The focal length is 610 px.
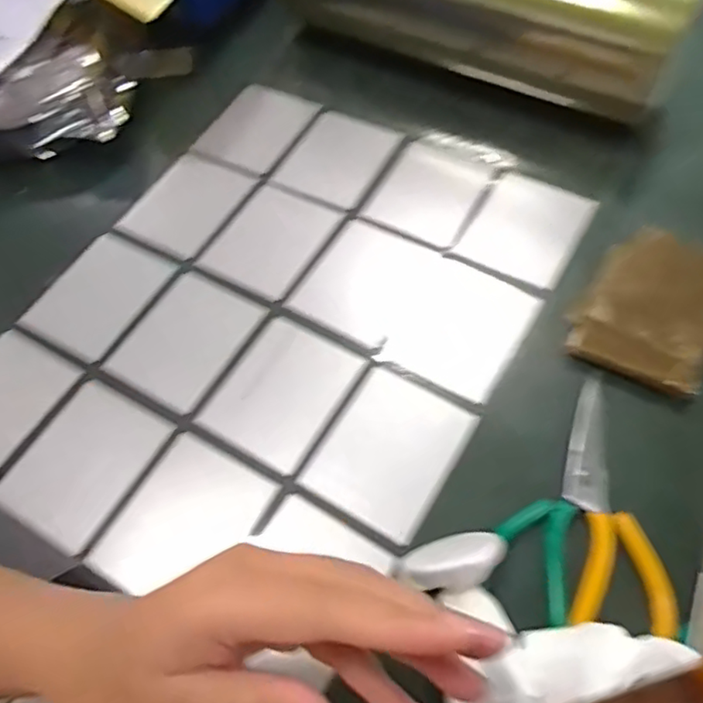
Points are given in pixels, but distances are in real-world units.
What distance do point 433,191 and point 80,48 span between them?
36.9cm

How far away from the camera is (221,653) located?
0.667 ft

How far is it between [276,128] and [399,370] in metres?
0.273

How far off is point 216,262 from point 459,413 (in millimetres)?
231

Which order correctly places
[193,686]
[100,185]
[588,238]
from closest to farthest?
[193,686]
[588,238]
[100,185]

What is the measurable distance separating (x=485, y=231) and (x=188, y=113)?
12.28 inches

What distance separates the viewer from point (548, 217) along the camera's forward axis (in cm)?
49.1

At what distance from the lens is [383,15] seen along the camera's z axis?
1.899 feet

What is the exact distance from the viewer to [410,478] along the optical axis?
1.296 feet

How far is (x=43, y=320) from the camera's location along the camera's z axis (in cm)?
47.2

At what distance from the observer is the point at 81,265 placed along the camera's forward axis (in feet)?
1.648

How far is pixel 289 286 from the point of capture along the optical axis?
0.472m

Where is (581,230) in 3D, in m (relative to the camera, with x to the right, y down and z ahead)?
(0.183, -0.097, 0.484)

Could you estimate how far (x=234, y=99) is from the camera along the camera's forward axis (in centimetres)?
59.5

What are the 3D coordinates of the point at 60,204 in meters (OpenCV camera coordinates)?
(-0.255, -0.128, 0.533)

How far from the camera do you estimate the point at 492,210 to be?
1.634 ft

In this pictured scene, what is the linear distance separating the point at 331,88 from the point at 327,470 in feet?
1.242

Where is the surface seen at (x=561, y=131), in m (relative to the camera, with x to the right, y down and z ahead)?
(0.188, -0.197, 0.543)

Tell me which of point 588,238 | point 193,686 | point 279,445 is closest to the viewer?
point 193,686

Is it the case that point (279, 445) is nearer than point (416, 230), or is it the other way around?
point (279, 445)

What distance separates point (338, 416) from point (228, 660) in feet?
0.726

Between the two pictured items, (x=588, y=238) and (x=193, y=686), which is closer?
(x=193, y=686)

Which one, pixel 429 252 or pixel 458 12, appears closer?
pixel 429 252
